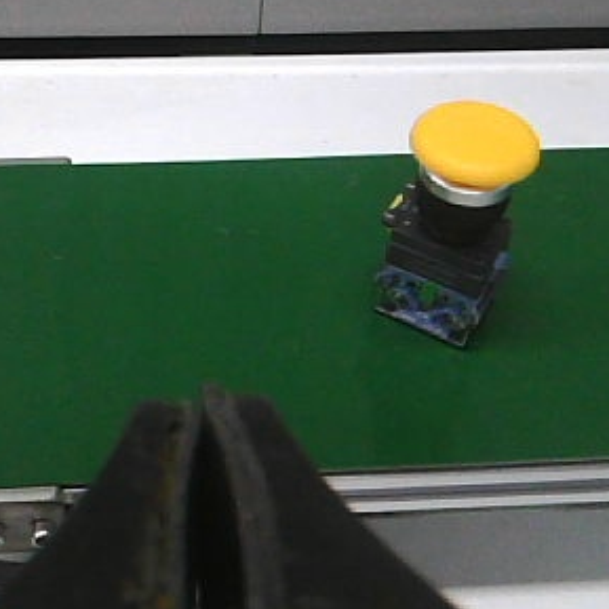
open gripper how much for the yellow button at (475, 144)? ~3.7 cm
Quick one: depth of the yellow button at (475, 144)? ~31.4 cm
